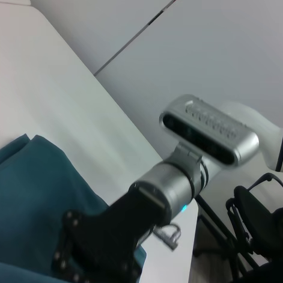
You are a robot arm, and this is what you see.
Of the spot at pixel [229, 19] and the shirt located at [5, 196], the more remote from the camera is the spot at pixel [229, 19].
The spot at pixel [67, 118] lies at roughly 61.1 cm from the camera.
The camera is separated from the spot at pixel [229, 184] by 294.9 cm.
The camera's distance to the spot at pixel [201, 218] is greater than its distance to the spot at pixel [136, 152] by 221.1 cm.
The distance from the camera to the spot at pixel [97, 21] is 82.0 cm.
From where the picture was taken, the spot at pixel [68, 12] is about 82.7 cm away.
